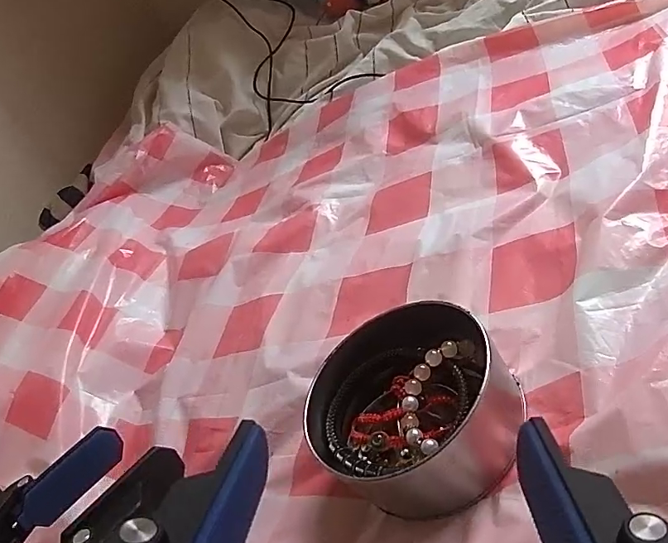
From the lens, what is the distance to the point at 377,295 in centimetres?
33.9

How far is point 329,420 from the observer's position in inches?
9.91

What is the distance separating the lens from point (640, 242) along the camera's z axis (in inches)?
9.17

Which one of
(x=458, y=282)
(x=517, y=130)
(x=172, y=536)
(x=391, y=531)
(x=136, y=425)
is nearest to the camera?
(x=172, y=536)

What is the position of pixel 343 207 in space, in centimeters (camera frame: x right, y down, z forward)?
(0.8, -5.7, 45.5)

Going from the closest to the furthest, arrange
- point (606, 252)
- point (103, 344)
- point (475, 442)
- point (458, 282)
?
1. point (475, 442)
2. point (606, 252)
3. point (458, 282)
4. point (103, 344)

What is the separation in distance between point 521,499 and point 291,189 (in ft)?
1.350

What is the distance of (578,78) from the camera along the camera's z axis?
1.236ft

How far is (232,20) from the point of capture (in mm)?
787

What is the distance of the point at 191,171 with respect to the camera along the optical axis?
70.7 centimetres

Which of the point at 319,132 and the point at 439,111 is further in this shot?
the point at 319,132

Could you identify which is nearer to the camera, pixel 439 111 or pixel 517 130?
pixel 517 130

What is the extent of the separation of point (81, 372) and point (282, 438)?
0.788 feet

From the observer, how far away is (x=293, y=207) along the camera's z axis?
1.640ft

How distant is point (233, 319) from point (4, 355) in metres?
0.253

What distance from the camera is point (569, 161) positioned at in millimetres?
314

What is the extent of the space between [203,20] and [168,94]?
17.0cm

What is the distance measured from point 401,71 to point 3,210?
2.218ft

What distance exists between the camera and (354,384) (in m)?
0.264

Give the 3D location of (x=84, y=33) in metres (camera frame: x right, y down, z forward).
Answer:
(-0.541, -0.508, 0.908)

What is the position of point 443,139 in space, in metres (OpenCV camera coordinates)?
(0.095, -0.119, 0.437)

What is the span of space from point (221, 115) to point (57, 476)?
0.652 m

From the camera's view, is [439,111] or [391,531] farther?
[439,111]
